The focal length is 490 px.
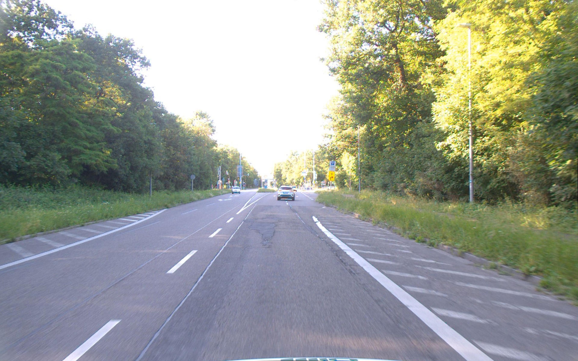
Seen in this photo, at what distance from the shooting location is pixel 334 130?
67981 mm

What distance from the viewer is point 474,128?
77.1 ft

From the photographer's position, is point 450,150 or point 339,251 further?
point 450,150

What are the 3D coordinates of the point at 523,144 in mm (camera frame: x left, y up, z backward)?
(-9232, 1275, -19520)

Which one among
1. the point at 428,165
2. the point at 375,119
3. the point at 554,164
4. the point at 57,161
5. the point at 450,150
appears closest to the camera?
the point at 554,164

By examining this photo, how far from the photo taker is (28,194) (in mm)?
30374

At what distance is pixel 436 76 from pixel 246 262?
2724 cm

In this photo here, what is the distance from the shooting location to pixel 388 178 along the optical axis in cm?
4262

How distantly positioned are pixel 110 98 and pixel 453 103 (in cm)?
3258

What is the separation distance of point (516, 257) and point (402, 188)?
29.3 metres

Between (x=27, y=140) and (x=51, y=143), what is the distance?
122 inches

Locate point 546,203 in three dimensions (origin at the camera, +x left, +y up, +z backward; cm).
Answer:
(-1031, -101, -1986)

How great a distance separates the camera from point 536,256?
29.2 ft

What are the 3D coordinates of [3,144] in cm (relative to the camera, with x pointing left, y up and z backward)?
(1680, 183, -2817)

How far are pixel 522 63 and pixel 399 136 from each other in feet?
59.5

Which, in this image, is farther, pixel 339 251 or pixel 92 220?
pixel 92 220

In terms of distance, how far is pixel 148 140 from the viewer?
5230 cm

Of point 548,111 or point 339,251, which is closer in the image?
point 339,251

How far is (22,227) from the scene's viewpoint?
1685 centimetres

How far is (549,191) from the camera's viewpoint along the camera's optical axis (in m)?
18.0

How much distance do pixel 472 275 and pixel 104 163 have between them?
34.3 meters

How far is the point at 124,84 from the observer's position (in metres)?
45.2

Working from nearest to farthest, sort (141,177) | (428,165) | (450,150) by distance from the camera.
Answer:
(450,150) < (428,165) < (141,177)
